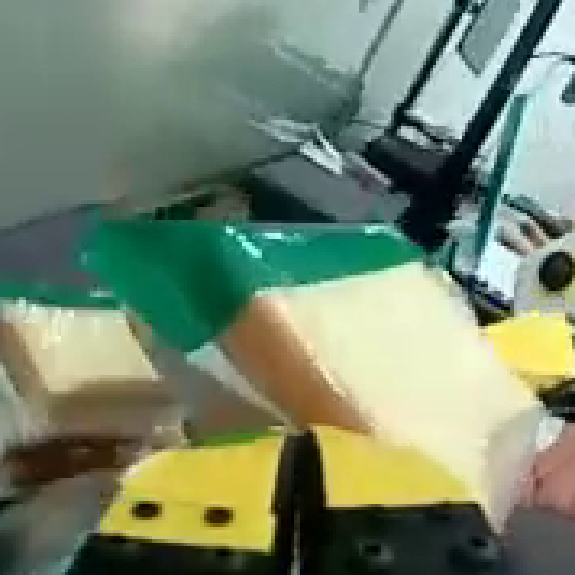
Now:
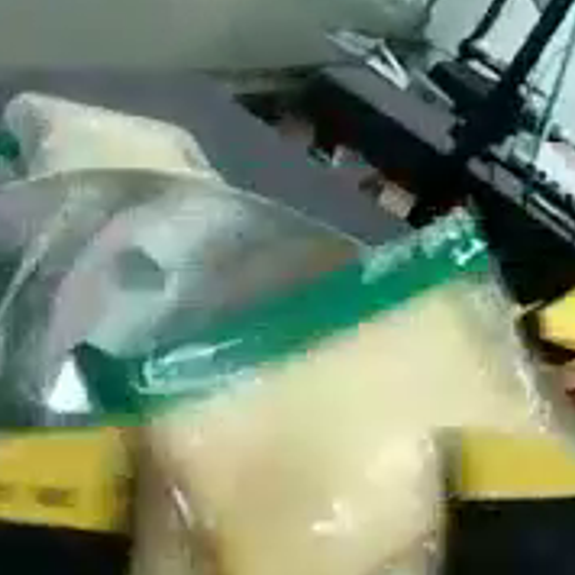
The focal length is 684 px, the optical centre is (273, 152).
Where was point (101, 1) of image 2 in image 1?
[21, 154]
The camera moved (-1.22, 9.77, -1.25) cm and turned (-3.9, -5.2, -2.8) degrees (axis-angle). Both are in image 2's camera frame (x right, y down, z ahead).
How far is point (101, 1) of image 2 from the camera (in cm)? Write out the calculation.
Same point in image 1: (21, 154)
Lens distortion: too large to triangulate
Depth ≈ 64.7 cm
